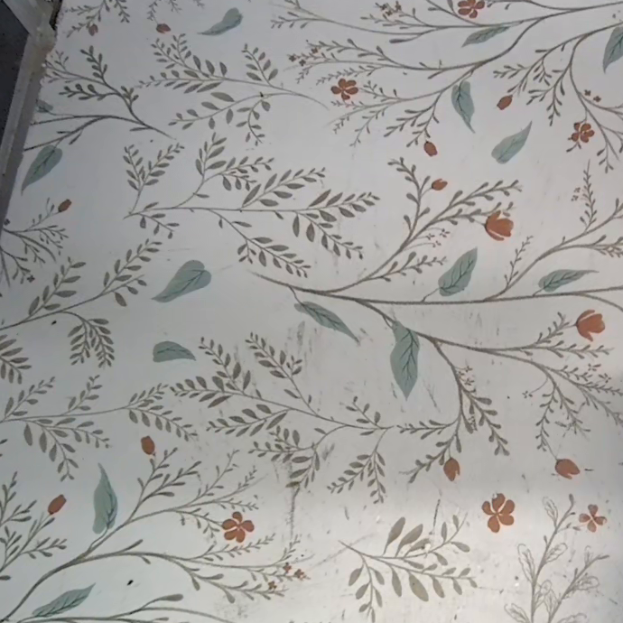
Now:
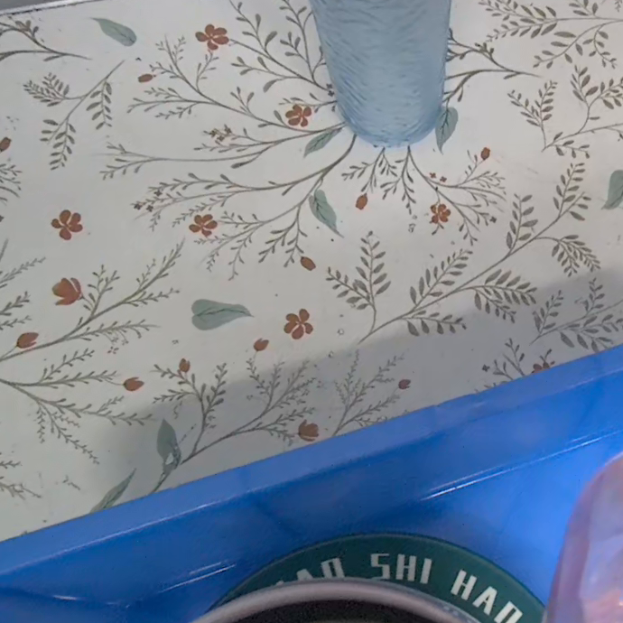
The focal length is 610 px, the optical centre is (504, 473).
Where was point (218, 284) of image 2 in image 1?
out of view
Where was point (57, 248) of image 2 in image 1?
out of view
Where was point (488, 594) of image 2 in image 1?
out of view
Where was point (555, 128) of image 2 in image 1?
out of view
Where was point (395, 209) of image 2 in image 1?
out of view
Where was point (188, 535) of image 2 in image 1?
out of view
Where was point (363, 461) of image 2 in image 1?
out of view
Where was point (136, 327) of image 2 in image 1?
out of view
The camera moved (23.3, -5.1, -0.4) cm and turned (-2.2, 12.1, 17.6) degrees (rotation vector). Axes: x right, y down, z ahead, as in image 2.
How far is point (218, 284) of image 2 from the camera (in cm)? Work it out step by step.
Match in image 1: out of view, so can't triangulate
Depth by eye ≈ 34.9 cm
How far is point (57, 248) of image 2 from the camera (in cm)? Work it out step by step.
Match in image 1: out of view, so can't triangulate
Depth by eye ≈ 34.4 cm
